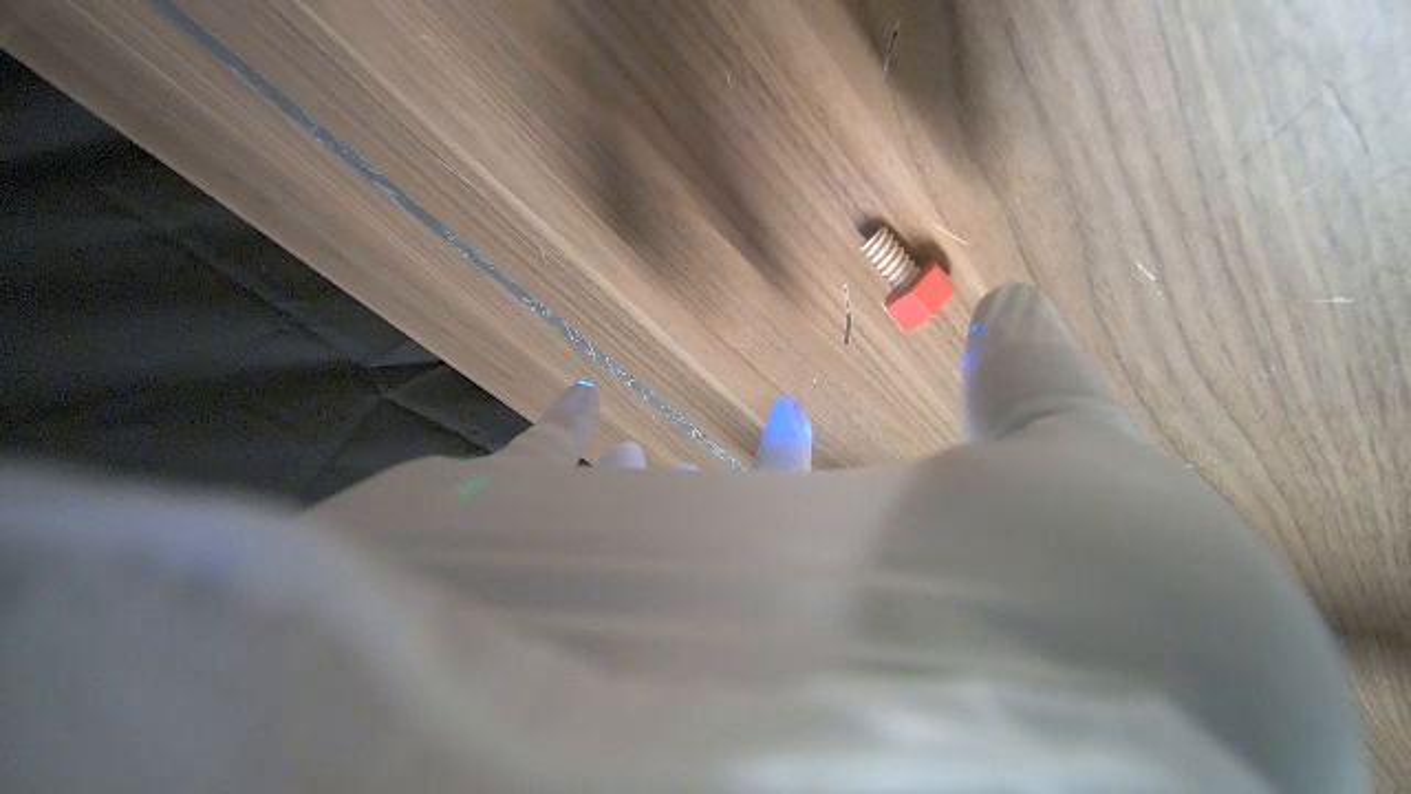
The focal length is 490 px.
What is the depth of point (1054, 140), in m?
0.139
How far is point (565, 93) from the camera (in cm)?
19.7
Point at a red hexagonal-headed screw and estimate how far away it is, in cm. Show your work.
Position in the image: (922, 287)
Edges: (872, 236), (933, 313)
Size in the image = √((933 - 872)² + (313 - 236)²) = 98 px
Actual size ≈ 3.5 cm
Depth = focal length · actual size / size in the image = 490 · 3.5 / 98 = 17.5 cm
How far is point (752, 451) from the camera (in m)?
0.389
